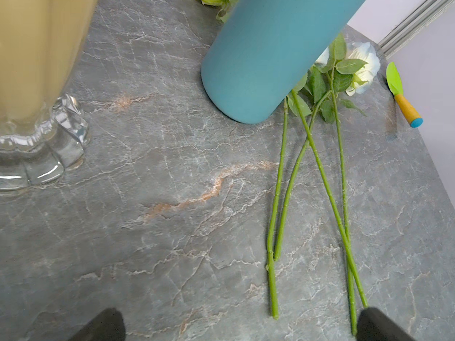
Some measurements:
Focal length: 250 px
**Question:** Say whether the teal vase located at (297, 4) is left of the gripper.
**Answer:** No

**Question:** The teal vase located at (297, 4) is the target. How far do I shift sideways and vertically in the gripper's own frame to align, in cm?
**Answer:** Right: 4.7cm, up: 11.6cm

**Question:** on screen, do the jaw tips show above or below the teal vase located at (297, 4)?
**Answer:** Below

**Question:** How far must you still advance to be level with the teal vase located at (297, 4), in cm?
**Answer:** About 16.5cm

